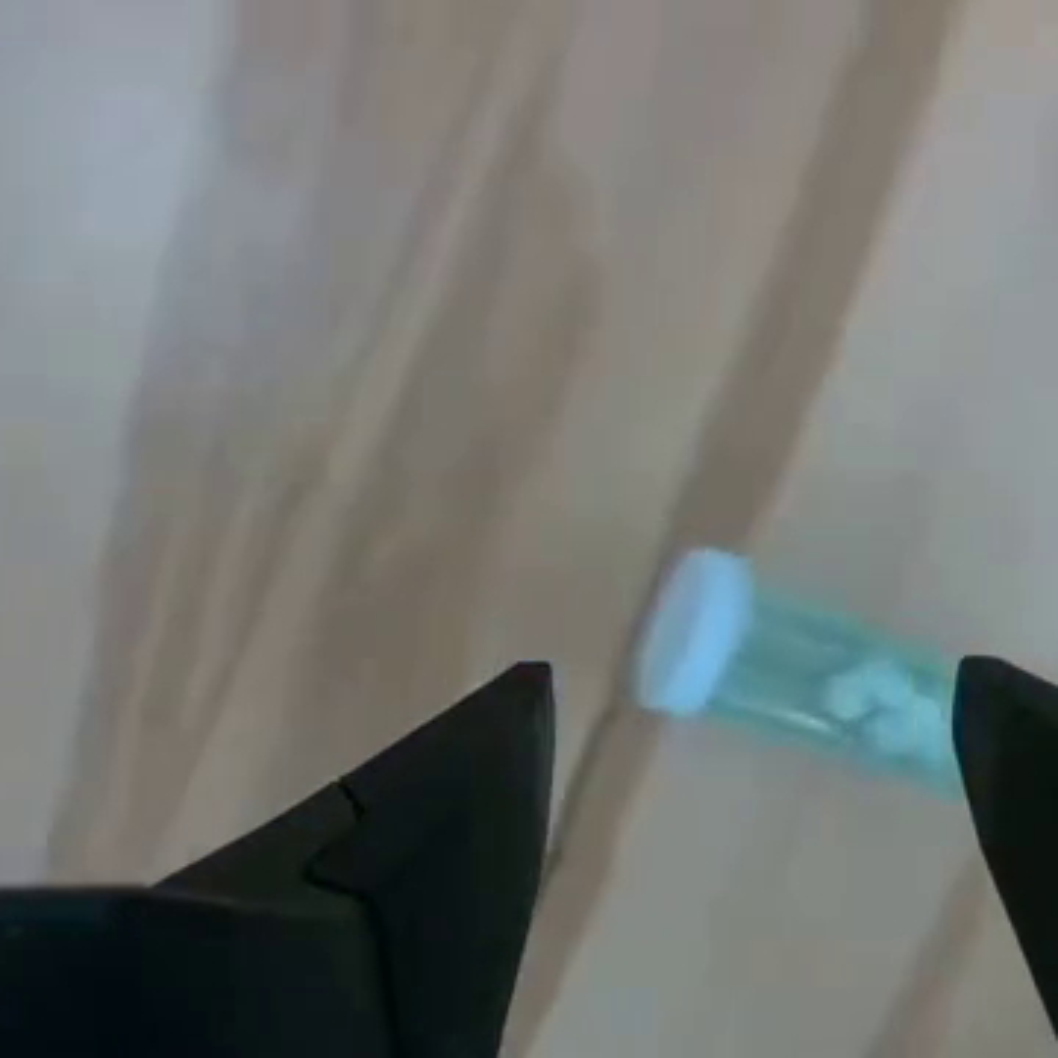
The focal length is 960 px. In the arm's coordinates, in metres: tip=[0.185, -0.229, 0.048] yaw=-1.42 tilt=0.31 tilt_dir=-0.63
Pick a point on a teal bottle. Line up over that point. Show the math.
Teal bottle: at (803, 668)
Where the gripper would land: (654, 605)
Error right in the image ≈ 0.024 m
Error up in the image ≈ -0.010 m
Image right, in the arm's axes = (cos(yaw), sin(yaw)) = (cos(-1.42), sin(-1.42)) = (0.150, -0.989)
Image up, in the arm's axes = (-sin(yaw), cos(yaw)) = (0.989, 0.150)
Move = error right × image right + error up × image up = 0.024 × (0.150, -0.989) + (-0.010) × (0.989, 0.150) = (-0.006, -0.025) m
New position = tip + move = (0.185, -0.229) + (-0.006, -0.025) = (0.179, -0.254) m
Length of the move = √((-0.006)² + (-0.025)²) = 0.026 m
Already lined up (within 0.02 m)? 0.026 ≥ 0.02, so no
